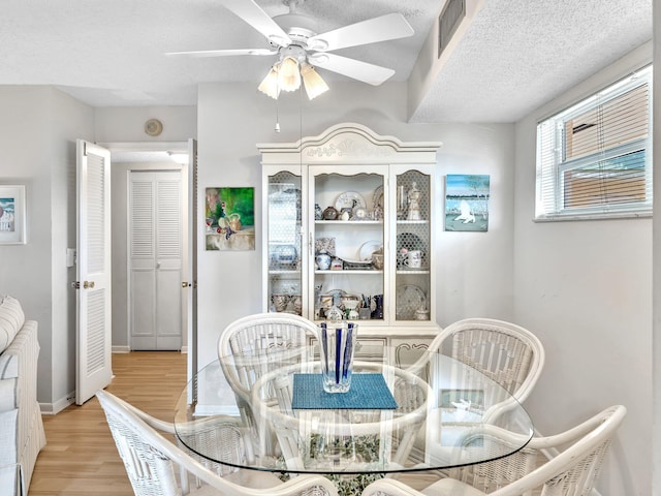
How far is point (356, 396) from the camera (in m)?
1.70
